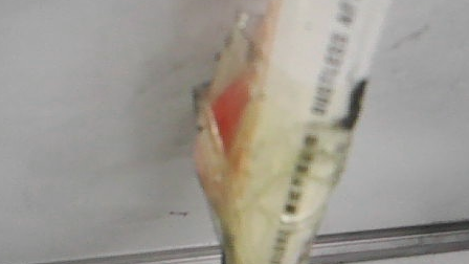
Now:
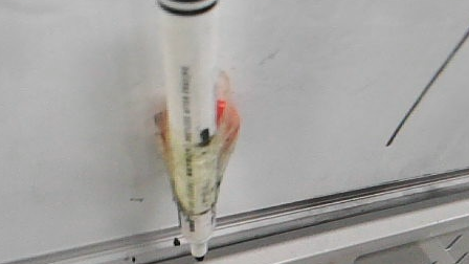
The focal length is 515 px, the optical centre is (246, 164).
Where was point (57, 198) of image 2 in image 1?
[59, 208]
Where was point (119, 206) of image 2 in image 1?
[152, 220]
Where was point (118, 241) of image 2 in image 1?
[153, 254]
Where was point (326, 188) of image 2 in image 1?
[451, 213]
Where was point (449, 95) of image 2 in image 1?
out of view
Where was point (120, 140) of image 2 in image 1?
[148, 146]
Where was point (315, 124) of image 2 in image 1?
[462, 139]
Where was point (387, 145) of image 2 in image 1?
out of view
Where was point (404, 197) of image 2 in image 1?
out of view
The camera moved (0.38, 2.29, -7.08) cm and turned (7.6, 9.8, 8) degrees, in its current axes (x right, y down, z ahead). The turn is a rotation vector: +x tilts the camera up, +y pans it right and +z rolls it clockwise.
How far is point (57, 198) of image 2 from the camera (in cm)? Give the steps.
In image 1: (59, 208)
Lens distortion: small
Corrected for the turn = (59, 208) rotated by (-7.6, -9.8, -8) degrees = (-40, 320)
Parallax in y = 320 − 198 = 122 px
Pixels from centre = 320 − 164 = 156 px
Depth = (focal length × move down − pixels from centre × move ahead) / parallax = (515 × 2.29 − 156 × (-7.08)) / 122 = (1179.35 − (-1104.48)) / 122 = 2283.83 / 122 = 18.7 cm
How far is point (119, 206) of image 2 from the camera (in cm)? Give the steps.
In image 1: (152, 220)
Lens distortion: small
Corrected for the turn = (152, 220) rotated by (-7.6, -9.8, -8) degrees = (68, 315)
Parallax in y = 315 − 206 = 109 px
Pixels from centre = 315 − 164 = 151 px
Depth = (focal length × move down − pixels from centre × move ahead) / parallax = (515 × 2.29 − 151 × (-7.08)) / 109 = (1179.35 − (-1069.08)) / 109 = 2248.43 / 109 = 20.6 cm
